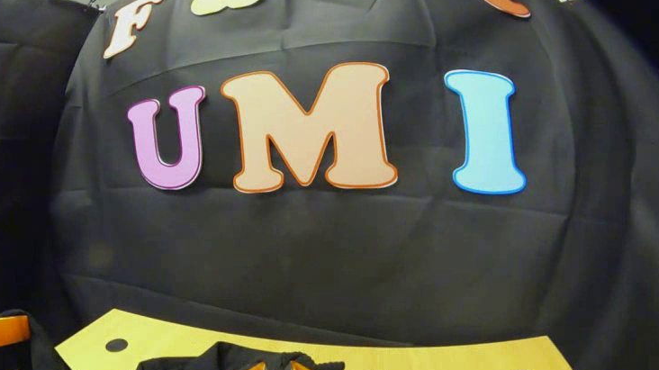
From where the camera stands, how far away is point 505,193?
539 millimetres

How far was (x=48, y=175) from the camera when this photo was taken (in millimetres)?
725

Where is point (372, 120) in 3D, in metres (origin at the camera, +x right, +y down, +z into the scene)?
(0.090, -0.153, 0.594)

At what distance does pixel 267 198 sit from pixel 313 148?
16.0 cm

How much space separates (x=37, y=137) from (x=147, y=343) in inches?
35.85

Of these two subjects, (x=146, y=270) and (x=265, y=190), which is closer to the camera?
(x=265, y=190)

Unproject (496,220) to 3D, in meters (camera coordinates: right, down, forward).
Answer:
(0.346, 0.054, 0.542)

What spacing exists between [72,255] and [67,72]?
846 mm

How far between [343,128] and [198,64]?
1.388 ft

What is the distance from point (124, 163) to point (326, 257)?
0.651m

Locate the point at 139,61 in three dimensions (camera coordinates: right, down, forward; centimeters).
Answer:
(-53.2, -48.6, 71.3)

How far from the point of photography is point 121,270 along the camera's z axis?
0.730 metres

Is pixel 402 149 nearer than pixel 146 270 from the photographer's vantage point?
Yes

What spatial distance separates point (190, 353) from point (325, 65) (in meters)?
0.726

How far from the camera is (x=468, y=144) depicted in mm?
558

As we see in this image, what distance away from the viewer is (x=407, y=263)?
580 mm

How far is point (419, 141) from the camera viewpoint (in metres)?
0.581

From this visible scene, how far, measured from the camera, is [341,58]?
1.982ft

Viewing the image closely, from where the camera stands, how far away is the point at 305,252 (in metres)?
0.624

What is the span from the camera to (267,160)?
2.057 feet

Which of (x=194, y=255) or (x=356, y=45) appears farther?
(x=194, y=255)
